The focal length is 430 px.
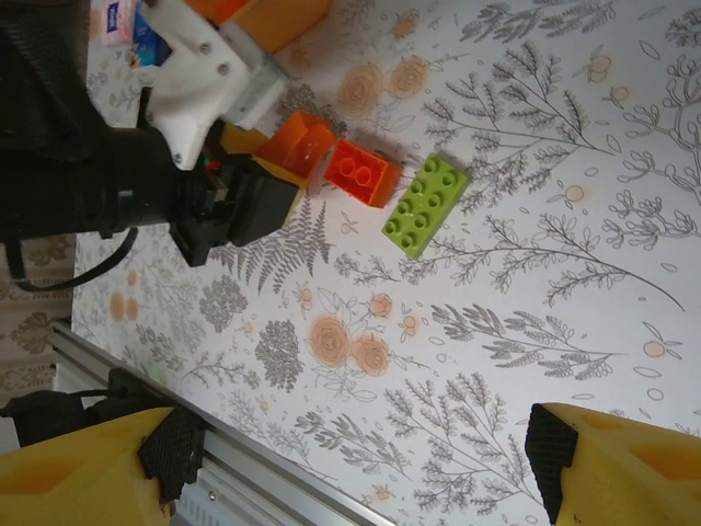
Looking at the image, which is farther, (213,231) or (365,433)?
(365,433)

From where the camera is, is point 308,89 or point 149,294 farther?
point 149,294

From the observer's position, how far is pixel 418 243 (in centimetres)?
28.2

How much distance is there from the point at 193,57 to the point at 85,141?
0.220 feet

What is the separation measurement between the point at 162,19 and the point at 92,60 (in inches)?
19.68

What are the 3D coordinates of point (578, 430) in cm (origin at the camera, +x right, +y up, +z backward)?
(4.0, -3.0, -7.5)

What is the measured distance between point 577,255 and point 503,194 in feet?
0.182

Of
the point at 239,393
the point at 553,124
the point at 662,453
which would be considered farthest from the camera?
the point at 239,393

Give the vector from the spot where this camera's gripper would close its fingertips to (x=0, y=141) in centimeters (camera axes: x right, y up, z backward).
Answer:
(-14.1, 8.3, -7.4)

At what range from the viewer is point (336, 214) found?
0.335 meters

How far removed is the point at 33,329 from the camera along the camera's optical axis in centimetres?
66.4

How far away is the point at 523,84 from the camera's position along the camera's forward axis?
25.1 cm

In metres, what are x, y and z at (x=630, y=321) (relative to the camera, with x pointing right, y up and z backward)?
(0.143, -0.031, -0.219)

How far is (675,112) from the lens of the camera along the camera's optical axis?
208 millimetres

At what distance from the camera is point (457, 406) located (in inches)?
10.86

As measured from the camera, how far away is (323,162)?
1.114ft

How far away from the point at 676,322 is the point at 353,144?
217 millimetres

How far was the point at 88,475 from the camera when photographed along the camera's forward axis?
0.063 m

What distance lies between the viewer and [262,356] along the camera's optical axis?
38.7cm

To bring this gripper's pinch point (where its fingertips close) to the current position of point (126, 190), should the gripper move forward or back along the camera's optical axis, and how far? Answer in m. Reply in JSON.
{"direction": "forward", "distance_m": 0.128}

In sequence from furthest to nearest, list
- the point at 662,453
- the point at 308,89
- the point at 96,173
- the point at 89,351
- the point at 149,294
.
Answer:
the point at 89,351 > the point at 149,294 > the point at 308,89 > the point at 96,173 > the point at 662,453

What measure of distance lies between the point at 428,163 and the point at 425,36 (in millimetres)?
92

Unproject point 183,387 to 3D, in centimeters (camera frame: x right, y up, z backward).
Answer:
(-18.6, -13.6, -46.4)

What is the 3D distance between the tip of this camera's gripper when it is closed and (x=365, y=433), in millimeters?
244

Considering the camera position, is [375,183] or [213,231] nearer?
[213,231]

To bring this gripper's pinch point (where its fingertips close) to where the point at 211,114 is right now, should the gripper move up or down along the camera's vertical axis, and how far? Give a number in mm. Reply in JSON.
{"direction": "up", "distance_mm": 113}

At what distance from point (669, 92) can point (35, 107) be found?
11.27 inches
